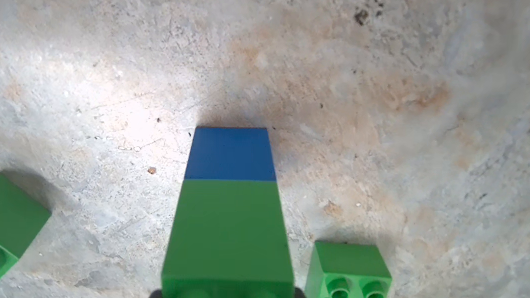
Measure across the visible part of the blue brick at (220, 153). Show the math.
True size ~ 3.1 cm
Edge pixels: (189, 153), (271, 154)
Size in the image = sqrt((271 - 189)**2 + (154 - 153)**2) = 82 px
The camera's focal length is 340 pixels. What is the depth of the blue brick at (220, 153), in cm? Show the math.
Depth = focal length * true size / size in the image = 340 * 3.1 / 82 = 12.9 cm
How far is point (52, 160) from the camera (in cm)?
16.0
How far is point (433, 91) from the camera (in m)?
0.139
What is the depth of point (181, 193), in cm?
10.8
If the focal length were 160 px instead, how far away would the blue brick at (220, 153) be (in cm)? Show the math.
Depth = focal length * true size / size in the image = 160 * 3.1 / 82 = 6.0 cm
